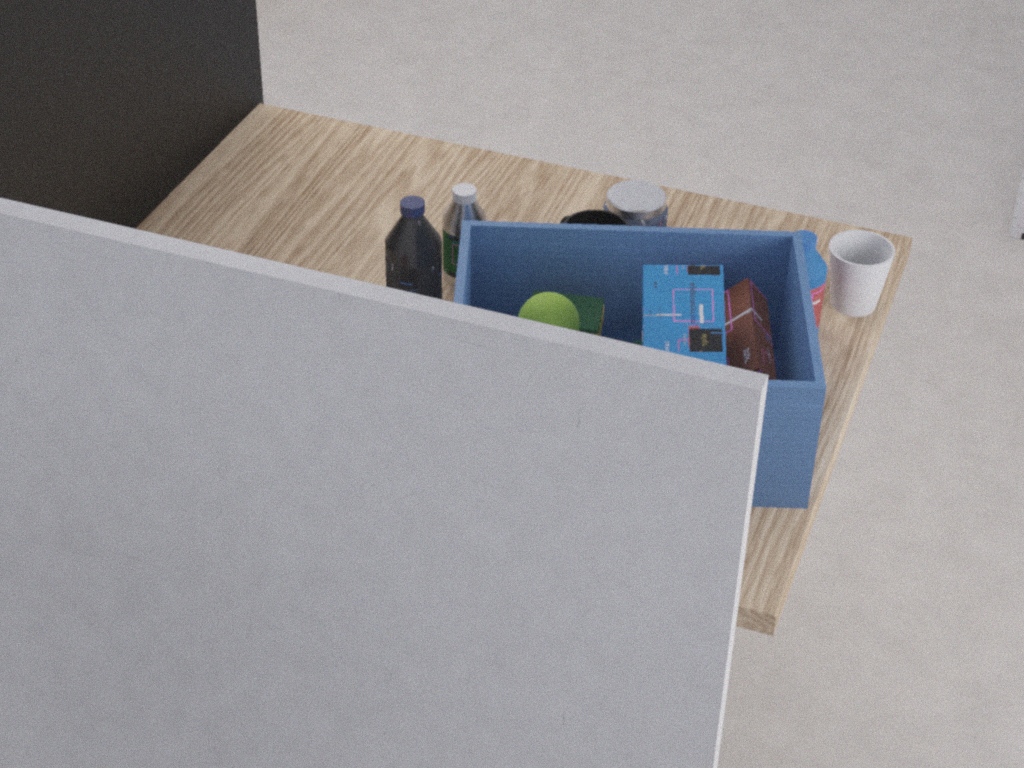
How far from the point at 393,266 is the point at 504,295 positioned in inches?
5.46

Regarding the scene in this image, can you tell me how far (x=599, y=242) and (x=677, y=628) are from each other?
765 mm

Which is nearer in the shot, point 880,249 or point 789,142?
point 880,249

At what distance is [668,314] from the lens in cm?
200.2

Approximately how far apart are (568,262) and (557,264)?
0.044 feet

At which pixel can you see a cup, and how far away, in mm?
[858,270], 2244 mm

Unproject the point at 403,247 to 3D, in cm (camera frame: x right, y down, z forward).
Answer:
(-13.0, -16.3, 216.6)

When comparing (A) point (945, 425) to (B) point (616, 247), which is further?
(A) point (945, 425)

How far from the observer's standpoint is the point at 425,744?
66.20 inches

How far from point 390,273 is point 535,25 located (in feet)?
7.61

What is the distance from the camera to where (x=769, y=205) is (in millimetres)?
3763

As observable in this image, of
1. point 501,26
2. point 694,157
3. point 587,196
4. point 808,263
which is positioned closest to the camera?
point 808,263

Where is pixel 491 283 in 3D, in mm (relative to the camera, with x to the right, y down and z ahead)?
(-25, -121, 2190)

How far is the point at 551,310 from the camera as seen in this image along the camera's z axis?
2057 mm

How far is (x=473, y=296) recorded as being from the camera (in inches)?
86.72

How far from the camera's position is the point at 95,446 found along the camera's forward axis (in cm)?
160.2

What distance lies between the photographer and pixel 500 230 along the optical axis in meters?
2.14

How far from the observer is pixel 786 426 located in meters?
1.94
